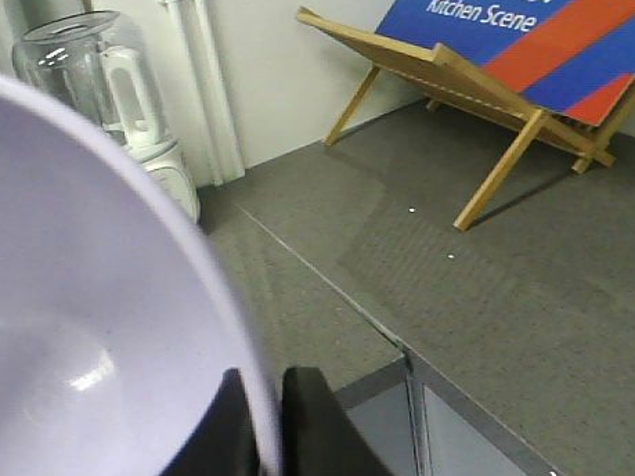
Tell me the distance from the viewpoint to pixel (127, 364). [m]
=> About 0.150 m from the camera.
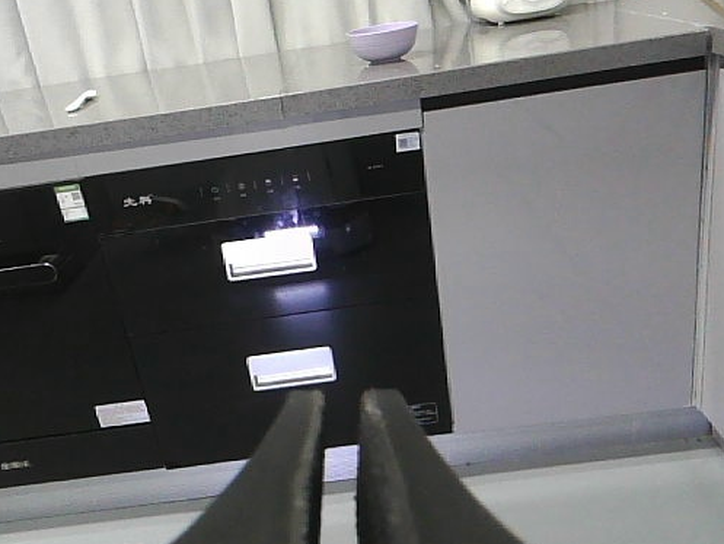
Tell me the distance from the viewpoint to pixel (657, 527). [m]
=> About 1.295 m from the camera.
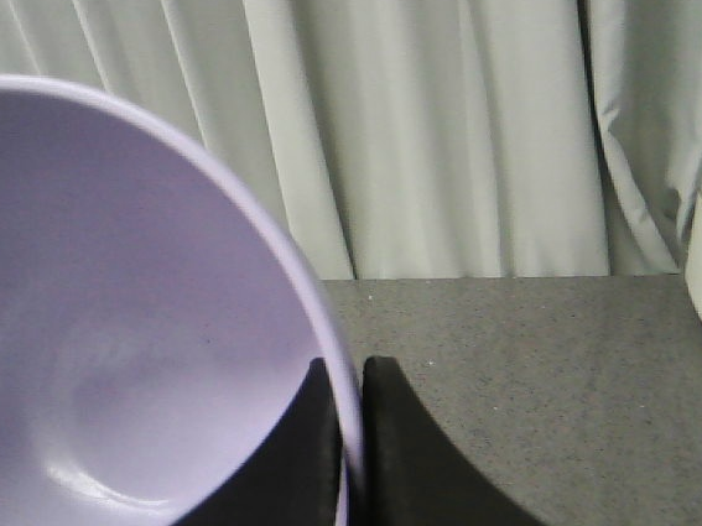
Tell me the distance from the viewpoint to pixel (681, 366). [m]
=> About 0.701 m from the camera.
